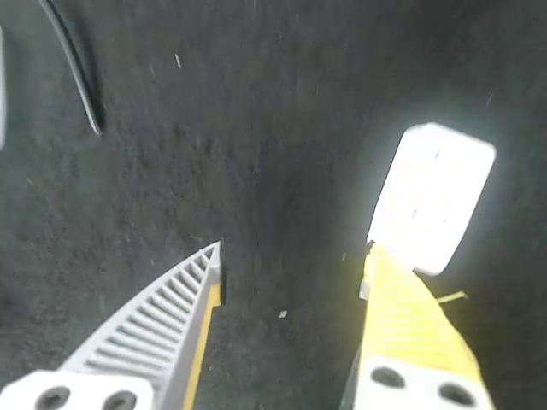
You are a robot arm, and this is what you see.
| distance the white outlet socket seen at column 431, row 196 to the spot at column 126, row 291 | 0.123 m. |
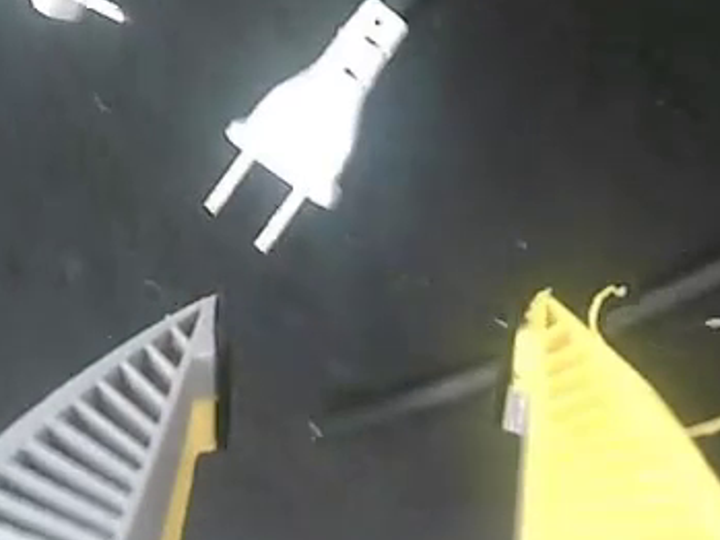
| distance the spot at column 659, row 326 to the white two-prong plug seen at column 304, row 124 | 0.080 m. |
